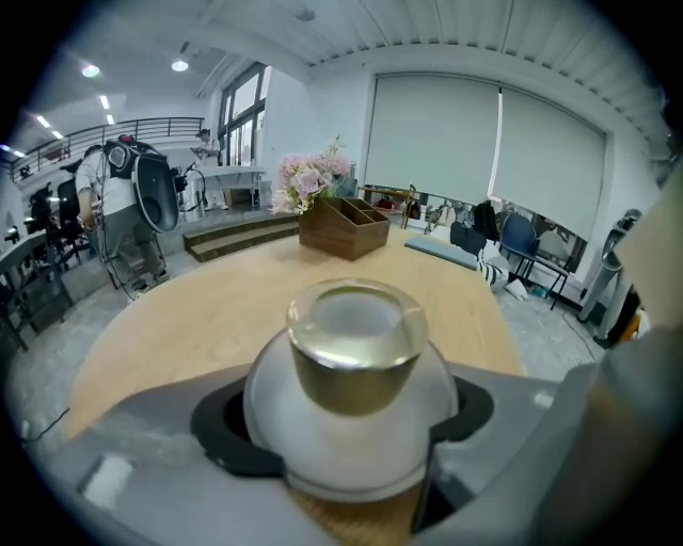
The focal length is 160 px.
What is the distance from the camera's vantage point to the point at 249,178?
7.547 feet

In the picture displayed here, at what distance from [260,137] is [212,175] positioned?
170.1cm

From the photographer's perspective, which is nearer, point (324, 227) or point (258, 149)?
point (324, 227)

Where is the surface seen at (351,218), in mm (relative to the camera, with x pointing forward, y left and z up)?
(383, -15, 146)

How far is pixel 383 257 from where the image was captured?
356 millimetres

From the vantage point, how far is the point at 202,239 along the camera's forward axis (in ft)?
4.357

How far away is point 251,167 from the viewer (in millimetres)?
2090

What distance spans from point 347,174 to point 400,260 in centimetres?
21.6

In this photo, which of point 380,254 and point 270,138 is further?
point 270,138

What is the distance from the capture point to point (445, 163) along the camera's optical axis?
1530 millimetres

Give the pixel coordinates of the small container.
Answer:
[353, 382]

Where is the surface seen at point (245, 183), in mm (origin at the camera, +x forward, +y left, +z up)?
(2341, 1752, 1644)

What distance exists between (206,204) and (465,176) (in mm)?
4114

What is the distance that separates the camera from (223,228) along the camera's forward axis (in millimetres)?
1495

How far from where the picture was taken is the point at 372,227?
0.342 m

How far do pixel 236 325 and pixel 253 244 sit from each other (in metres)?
1.739

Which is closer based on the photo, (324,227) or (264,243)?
(324,227)

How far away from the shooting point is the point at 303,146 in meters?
2.107
